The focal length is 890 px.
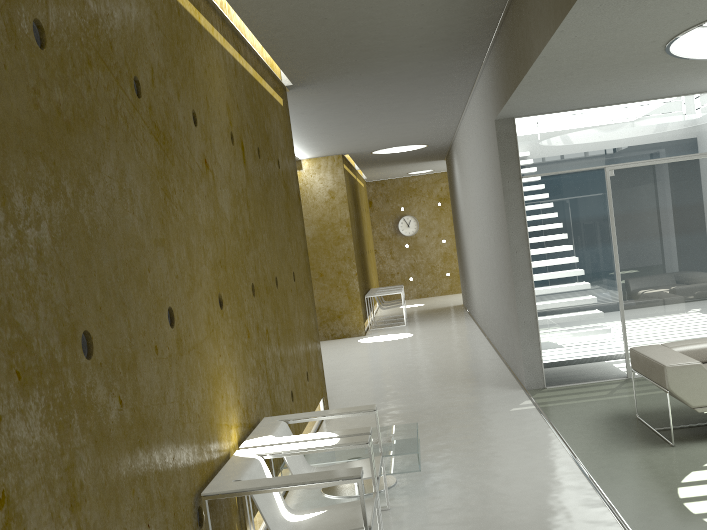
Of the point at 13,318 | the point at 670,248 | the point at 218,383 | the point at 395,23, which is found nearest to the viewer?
the point at 13,318

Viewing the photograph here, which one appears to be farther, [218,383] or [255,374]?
[255,374]

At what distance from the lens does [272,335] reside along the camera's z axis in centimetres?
639

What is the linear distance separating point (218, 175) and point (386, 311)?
1591cm

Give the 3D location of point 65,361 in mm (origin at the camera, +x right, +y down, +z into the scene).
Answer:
(-874, 294, 2714)

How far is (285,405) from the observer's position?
6.55 metres

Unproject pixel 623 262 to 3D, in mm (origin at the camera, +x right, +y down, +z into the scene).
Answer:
(2658, -24, 8656)

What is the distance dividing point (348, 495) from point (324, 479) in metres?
2.12

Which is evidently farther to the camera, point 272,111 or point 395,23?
point 272,111

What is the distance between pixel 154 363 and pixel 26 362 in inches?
44.7

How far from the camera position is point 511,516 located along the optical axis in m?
5.02

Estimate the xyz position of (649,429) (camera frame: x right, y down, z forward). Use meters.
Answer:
(2.24, 1.24, 6.58)

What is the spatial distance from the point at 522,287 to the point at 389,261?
15.2m

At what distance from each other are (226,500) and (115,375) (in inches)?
60.6

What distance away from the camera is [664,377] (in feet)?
19.8

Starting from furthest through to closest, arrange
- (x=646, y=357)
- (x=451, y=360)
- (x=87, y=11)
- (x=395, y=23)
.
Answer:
(x=451, y=360) > (x=395, y=23) > (x=646, y=357) > (x=87, y=11)

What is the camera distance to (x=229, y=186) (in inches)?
219

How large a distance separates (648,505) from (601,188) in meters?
4.42

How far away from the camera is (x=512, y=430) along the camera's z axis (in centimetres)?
714

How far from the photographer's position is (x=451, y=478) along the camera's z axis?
5976 millimetres

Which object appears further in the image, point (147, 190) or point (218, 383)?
point (218, 383)

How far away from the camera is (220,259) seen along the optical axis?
5.03 m

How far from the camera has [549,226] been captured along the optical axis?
8.74 metres
